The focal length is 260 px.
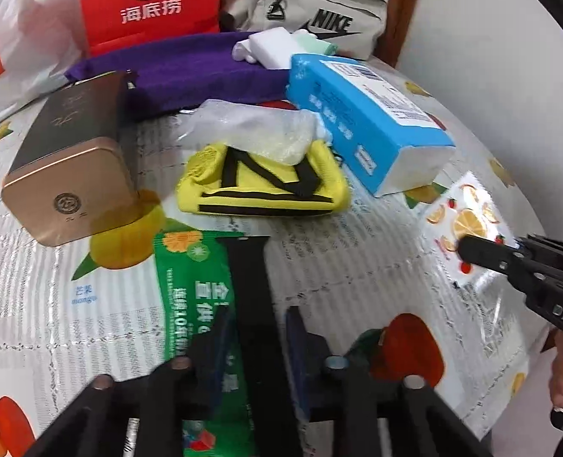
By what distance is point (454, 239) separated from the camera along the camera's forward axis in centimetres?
16.1

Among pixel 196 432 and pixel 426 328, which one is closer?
pixel 196 432

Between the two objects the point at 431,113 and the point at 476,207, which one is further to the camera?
the point at 431,113

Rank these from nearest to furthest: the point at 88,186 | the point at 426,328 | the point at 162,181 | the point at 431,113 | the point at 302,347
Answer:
the point at 302,347, the point at 88,186, the point at 426,328, the point at 162,181, the point at 431,113

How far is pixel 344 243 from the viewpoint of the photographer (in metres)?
0.164

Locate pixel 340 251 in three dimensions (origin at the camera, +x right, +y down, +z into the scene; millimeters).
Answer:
(37, 14, 160)

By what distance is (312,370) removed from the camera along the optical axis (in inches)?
2.93

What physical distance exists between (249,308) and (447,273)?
0.149 meters

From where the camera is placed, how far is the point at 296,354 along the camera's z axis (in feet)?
0.283

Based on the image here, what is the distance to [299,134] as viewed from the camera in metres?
0.181

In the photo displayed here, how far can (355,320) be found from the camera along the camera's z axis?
0.136 meters

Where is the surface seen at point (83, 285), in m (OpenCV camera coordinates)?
(-0.114, 0.031, 0.116)

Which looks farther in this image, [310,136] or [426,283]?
[310,136]

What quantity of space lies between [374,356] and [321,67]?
23.2 cm

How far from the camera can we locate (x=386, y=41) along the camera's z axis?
1.870 ft

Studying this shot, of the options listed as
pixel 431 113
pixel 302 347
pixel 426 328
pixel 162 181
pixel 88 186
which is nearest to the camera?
pixel 302 347

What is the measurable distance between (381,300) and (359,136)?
0.392ft

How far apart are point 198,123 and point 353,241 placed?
5.80 inches

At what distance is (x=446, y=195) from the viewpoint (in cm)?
16.4

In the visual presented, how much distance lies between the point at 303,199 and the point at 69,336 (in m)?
0.155

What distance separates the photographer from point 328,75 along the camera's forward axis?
0.645 ft

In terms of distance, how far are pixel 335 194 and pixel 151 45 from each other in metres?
0.369

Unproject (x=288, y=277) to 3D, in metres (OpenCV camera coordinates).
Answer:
(0.004, 0.027, 0.144)
